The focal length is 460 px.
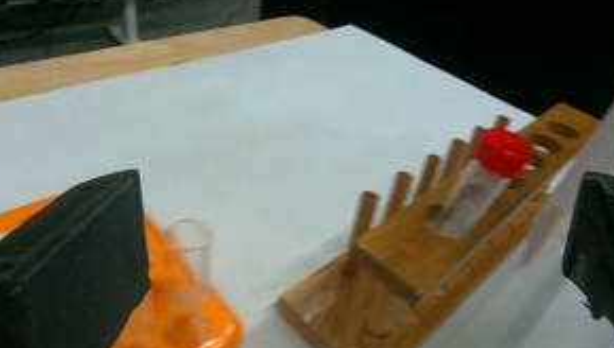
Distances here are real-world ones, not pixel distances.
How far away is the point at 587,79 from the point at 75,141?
0.90 m

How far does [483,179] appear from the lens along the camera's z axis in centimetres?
18.4

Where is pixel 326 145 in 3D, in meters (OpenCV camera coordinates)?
(0.017, -0.025, 0.398)

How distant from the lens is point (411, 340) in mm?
240

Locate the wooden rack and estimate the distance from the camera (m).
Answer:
(415, 270), 0.183 m

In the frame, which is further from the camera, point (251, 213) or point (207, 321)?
point (251, 213)

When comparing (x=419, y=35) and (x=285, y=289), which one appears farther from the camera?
(x=419, y=35)

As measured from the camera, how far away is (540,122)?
30.9 centimetres

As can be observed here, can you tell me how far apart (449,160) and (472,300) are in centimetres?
9.0

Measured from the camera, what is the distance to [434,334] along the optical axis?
263 mm

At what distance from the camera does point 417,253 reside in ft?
0.63

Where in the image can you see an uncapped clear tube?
(190, 255)

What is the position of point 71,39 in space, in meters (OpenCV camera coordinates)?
(-0.913, -0.523, 1.791)

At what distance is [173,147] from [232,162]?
48 mm

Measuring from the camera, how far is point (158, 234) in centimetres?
22.7

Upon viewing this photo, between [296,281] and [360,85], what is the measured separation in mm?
281

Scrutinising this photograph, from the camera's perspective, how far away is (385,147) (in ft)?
1.35

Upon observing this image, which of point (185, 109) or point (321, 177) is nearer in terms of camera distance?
point (321, 177)

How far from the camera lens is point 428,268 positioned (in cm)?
18.6
